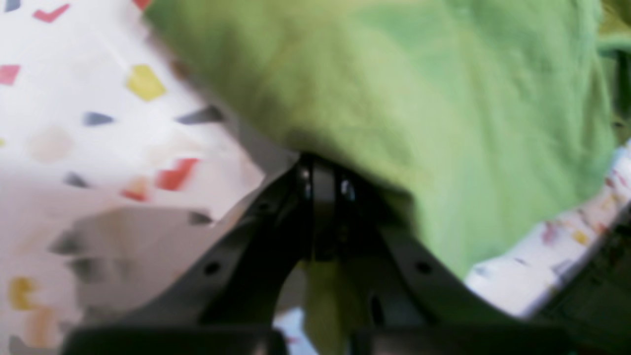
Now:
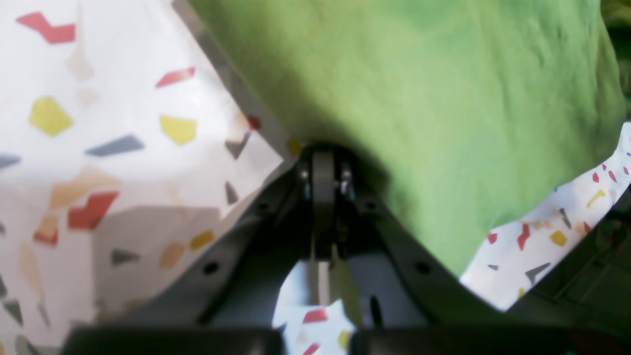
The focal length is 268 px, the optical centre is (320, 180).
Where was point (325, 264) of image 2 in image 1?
hidden
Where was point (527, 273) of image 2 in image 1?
[552, 269]
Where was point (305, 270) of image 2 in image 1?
hidden
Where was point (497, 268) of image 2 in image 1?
[524, 261]
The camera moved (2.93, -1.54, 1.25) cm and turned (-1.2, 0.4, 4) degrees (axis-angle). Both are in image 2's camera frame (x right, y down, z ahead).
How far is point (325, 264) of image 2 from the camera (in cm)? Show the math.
Same point in image 1: hidden, so can't triangulate
Depth ≈ 12.8 cm
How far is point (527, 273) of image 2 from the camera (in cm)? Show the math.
Same point in image 1: (552, 269)
Lens distortion: small
With the camera's turn undone = (552, 269) rotated by (1.2, -0.4, -4) degrees = (553, 246)
Parallax in y = 246 - 273 = -27 px
Pixels from centre = 246 - 180 = 66 px
Depth = (focal length × move down - pixels from centre × move ahead) / parallax = (268 × (-1.54) - 66 × 1.25) / (-27) = (-412.72 - 82.5) / (-27) = -495.22 / (-27) = 18.3 cm
